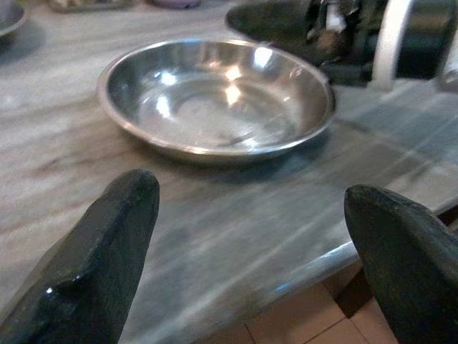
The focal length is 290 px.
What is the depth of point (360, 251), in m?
0.091
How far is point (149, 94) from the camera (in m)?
0.211
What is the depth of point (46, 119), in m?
0.184
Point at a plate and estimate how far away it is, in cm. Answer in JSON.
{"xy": [215, 101], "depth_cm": 21.3}
